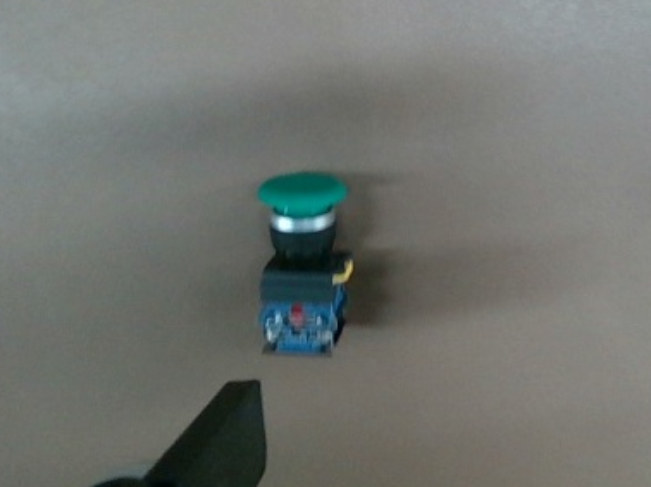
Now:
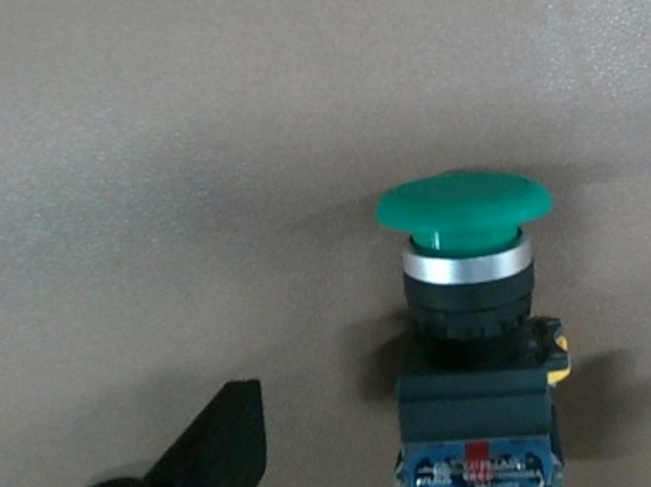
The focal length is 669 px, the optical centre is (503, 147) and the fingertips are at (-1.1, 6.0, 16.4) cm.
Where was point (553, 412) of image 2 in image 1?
[345, 296]
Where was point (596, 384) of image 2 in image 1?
[365, 282]
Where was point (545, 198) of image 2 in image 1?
[345, 191]
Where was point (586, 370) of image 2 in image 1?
[360, 274]
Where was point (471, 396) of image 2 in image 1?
[296, 283]
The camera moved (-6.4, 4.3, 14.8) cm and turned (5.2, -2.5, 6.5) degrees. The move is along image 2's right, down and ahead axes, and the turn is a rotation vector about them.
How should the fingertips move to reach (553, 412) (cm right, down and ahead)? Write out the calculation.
In image 1: (345, 296)
Lens distortion: small
Corrected for the turn = (345, 296) rotated by (-5.2, 2.5, -6.5) degrees = (393, 375)
Disparity in x = 393 - 553 = -160 px
Pixels from centre = 393 - 503 = -110 px
Depth = (focal length * move right - pixels from centre * move ahead) / disparity = (669 * (-6.4) - (-110) * 14.8) / (-160) = (-4281.6 - (-1628)) / (-160) = -2653.6 / (-160) = 16.6 cm
Right of the camera = (x - centre x) * depth / focal length = (553 - 503) * 16.6 / 669 = 1.2 cm
Down from the camera = (y - centre y) * depth / focal length = (412 - 147) * 16.6 / 669 = 6.6 cm
From the fingertips = (right, down, depth) - fingertips = (1.2, 6.6, 16.6) - (-1.1, 6.0, 16.4) = (2.3, 0.6, 0.2) cm
Is that point where the fingertips would close? maybe
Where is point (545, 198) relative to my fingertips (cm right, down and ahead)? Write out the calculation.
In image 1: (345, 191)
Lens distortion: small
Corrected for the turn = (345, 191) rotated by (-5.2, 2.5, -6.5) degrees = (383, 268)
Disparity in x = 383 - 545 = -162 px
Pixels from centre = 383 - 503 = -120 px
Depth = (focal length * move right - pixels from centre * move ahead) / disparity = (669 * (-6.4) - (-120) * 14.8) / (-162) = (-4281.6 - (-1776)) / (-162) = -2505.6 / (-162) = 15.5 cm
Right of the camera = (x - centre x) * depth / focal length = (545 - 503) * 15.5 / 669 = 1.0 cm
Down from the camera = (y - centre y) * depth / focal length = (198 - 147) * 15.5 / 669 = 1.2 cm
From the fingertips = (right, down, depth) - fingertips = (1.0, 1.2, 15.5) - (-1.1, 6.0, 16.4) = (2.1, -4.8, -0.9) cm
Is that point where the fingertips would close? no
